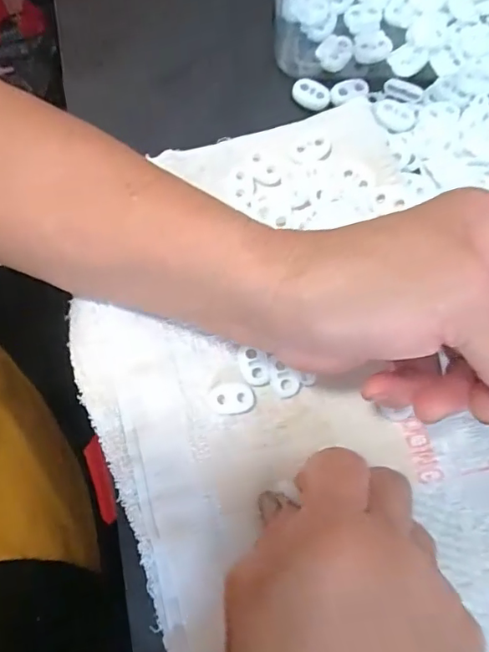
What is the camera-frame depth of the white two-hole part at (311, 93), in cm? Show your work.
Edge pixels: (291, 95), (331, 95)
True size parallel to the image plane ≈ 2.3 cm
Size in pixels = 331 - 291 = 40 px
Focal length ≈ 510 px
Depth = focal length × true size / size in pixels = 510 × 2.3 / 40 = 29.3 cm
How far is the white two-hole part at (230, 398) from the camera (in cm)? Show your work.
Edge pixels: (209, 398), (255, 398)
True size parallel to the image plane ≈ 2.3 cm
Size in pixels = 255 - 209 = 46 px
Depth = focal length × true size / size in pixels = 510 × 2.3 / 46 = 25.5 cm
